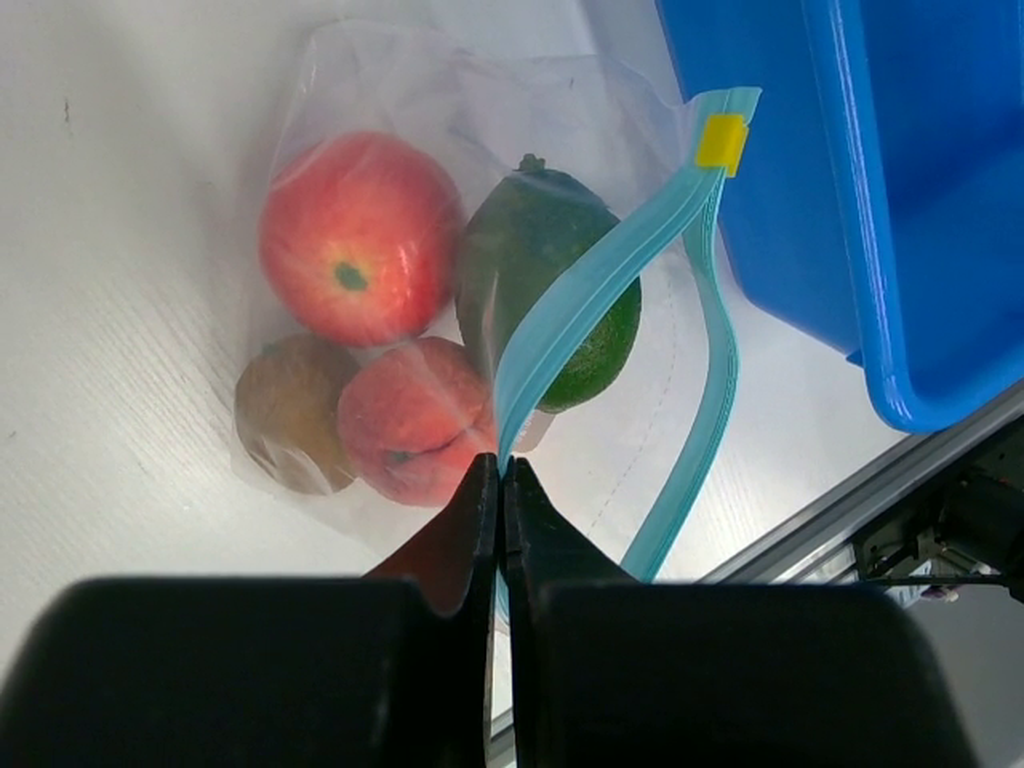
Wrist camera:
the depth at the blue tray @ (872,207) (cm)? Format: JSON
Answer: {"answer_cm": 22.0}
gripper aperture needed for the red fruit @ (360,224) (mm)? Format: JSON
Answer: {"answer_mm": 67}
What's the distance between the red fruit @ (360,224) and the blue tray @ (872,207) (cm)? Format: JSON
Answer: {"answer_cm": 18.0}
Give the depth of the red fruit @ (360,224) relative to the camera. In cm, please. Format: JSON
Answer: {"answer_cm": 20.7}
